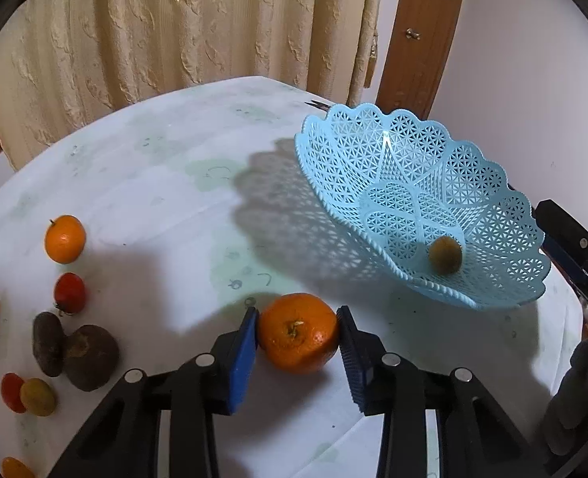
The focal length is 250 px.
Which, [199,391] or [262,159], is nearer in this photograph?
[199,391]

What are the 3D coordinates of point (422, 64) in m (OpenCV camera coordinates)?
(0.909, -1.268, 1.264)

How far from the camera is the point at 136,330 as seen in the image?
11.6 cm

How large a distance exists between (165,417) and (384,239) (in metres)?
0.18

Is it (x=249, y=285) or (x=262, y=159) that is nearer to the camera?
(x=249, y=285)

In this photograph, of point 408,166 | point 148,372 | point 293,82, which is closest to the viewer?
point 148,372

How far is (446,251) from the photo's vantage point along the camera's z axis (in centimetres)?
14.1

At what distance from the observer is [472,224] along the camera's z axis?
0.19 m

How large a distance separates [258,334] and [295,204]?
10.9 cm

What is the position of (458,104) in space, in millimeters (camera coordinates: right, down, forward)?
(1453, -1220, 1589)

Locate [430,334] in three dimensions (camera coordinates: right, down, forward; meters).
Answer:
(0.084, 0.059, 0.128)

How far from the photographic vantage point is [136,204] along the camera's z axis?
0.589ft

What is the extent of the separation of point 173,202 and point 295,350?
0.15m

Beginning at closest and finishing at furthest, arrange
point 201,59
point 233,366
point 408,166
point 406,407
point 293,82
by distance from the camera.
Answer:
point 406,407 → point 233,366 → point 408,166 → point 201,59 → point 293,82

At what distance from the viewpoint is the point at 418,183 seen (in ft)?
0.72

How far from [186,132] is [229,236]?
0.18 m

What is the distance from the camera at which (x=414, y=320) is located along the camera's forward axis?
134mm

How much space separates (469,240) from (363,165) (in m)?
0.12

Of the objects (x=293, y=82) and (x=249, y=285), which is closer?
(x=249, y=285)

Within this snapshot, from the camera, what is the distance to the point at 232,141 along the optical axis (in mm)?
247

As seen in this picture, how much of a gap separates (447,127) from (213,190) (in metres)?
2.42

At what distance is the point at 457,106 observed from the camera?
63.47 inches

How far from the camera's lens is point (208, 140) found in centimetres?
24.7
